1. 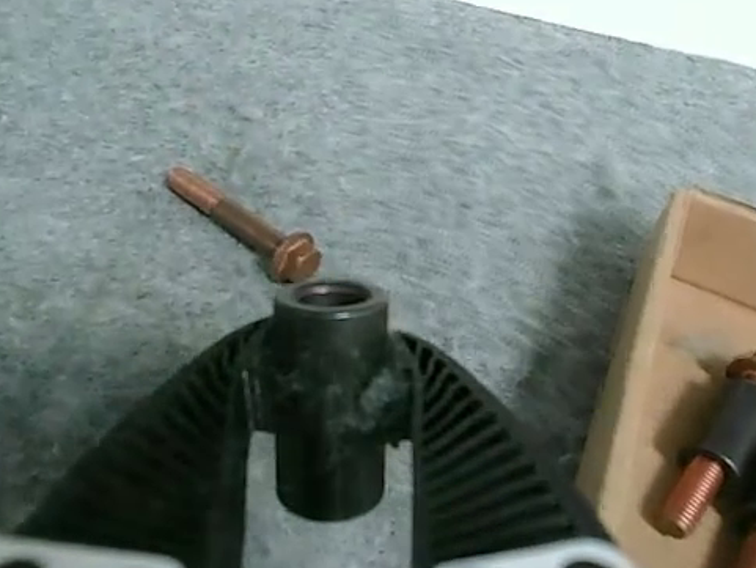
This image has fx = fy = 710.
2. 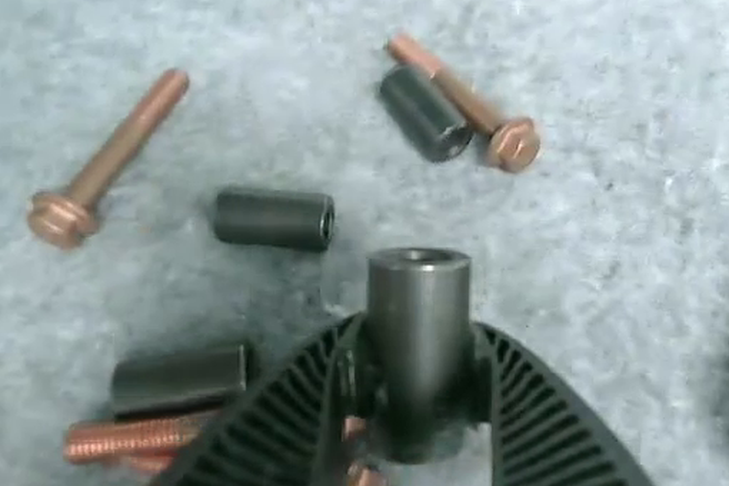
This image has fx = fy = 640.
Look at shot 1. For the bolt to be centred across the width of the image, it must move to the right.
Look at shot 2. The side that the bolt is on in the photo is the left.
